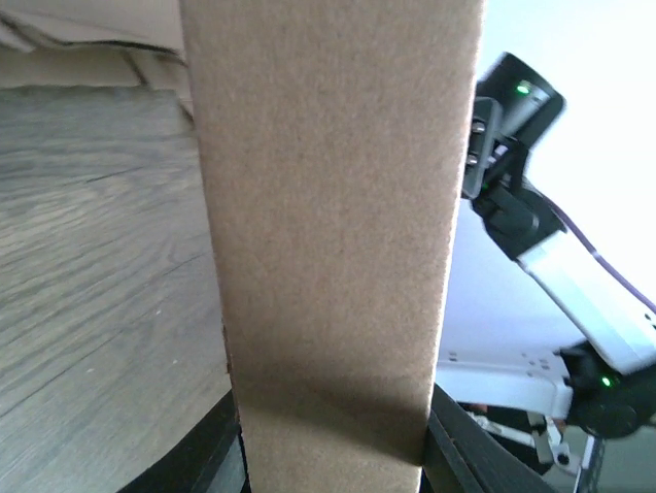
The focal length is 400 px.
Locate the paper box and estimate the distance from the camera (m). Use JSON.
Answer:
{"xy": [329, 226], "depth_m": 0.056}

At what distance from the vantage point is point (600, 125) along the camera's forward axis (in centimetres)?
62.8

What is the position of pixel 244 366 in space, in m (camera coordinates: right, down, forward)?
(-0.014, 0.020, 0.066)

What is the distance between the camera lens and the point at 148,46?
385mm

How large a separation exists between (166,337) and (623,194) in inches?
28.09

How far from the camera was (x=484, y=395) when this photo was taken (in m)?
0.46

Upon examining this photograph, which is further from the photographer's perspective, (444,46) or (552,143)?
(552,143)

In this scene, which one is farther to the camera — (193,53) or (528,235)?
(528,235)

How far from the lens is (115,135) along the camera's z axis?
1.256 ft

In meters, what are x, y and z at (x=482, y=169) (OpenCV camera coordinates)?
(0.105, -0.052, 0.274)

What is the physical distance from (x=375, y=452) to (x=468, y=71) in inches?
2.52

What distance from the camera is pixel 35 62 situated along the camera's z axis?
0.31 meters

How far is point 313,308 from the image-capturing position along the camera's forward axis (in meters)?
0.06

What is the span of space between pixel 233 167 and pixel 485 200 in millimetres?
353

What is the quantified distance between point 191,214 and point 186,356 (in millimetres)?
157

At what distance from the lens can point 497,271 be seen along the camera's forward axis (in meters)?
0.75

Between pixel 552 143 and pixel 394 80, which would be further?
pixel 552 143

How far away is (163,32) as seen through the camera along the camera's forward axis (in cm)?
48.4
